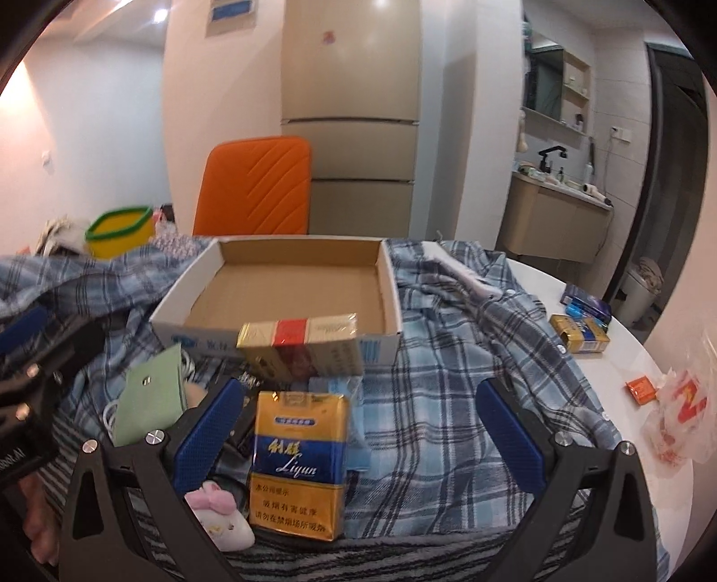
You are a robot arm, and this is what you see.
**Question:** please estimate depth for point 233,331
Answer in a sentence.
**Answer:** Point 233,331 is at a depth of 8.5 inches.

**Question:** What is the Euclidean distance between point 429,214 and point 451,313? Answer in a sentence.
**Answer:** Point 429,214 and point 451,313 are 57.6 inches apart.

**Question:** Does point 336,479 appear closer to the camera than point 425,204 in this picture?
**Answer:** yes

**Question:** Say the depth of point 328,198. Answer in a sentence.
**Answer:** The camera is separated from point 328,198 by 41.1 inches.

